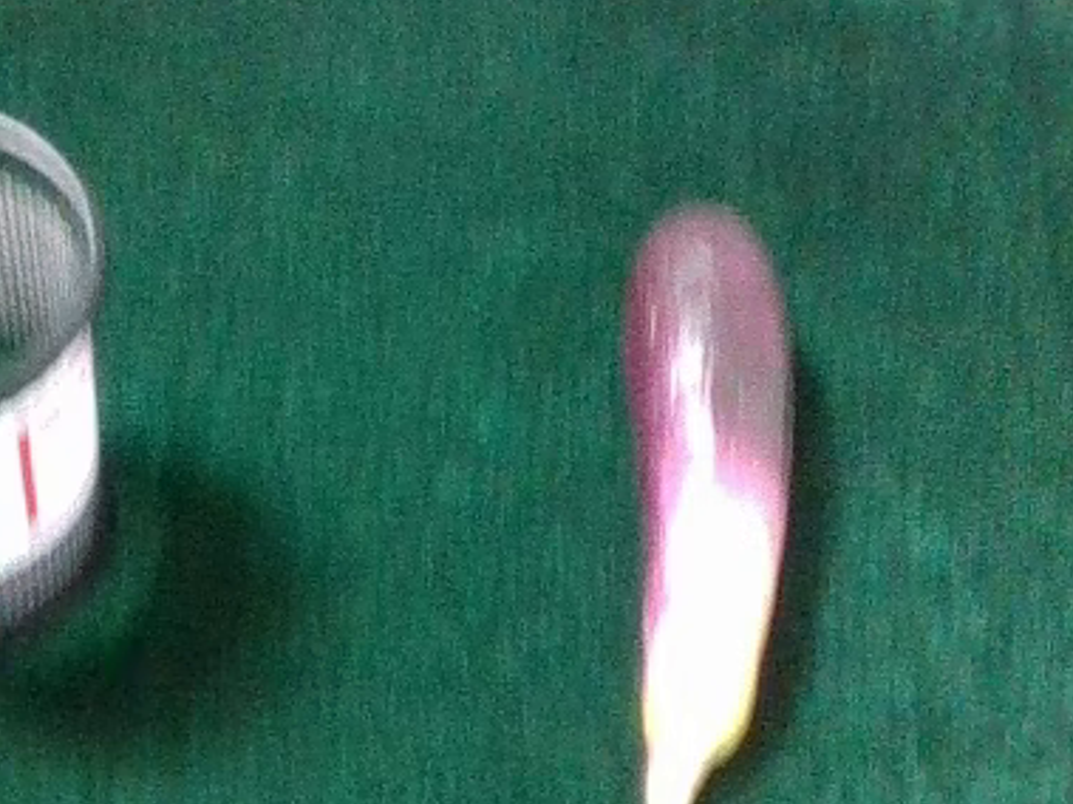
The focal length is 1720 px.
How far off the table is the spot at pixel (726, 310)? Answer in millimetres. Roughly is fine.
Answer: Its height is 44 millimetres.
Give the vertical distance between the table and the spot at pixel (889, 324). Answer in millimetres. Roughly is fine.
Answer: Its height is 0 millimetres.
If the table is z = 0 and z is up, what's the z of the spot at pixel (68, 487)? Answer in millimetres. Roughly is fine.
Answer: It's 41 millimetres up.
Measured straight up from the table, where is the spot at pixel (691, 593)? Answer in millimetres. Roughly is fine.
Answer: Its height is 28 millimetres.
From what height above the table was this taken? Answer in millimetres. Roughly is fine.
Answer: The camera is at 376 millimetres.
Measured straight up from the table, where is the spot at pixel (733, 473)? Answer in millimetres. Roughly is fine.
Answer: It's 38 millimetres up.
